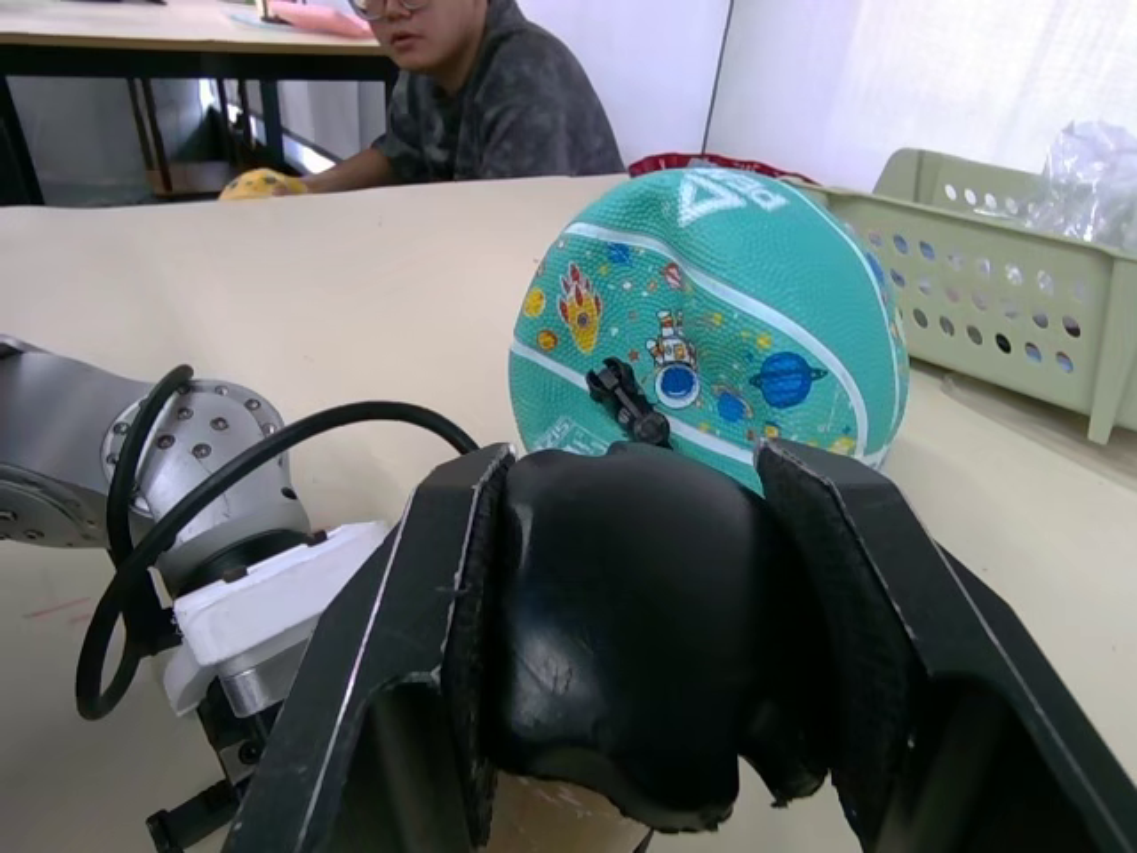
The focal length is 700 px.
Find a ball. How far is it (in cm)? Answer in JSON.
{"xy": [748, 310], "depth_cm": 25.2}
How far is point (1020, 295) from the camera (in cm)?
43.8
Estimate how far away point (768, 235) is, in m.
0.26
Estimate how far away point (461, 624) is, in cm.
6.2
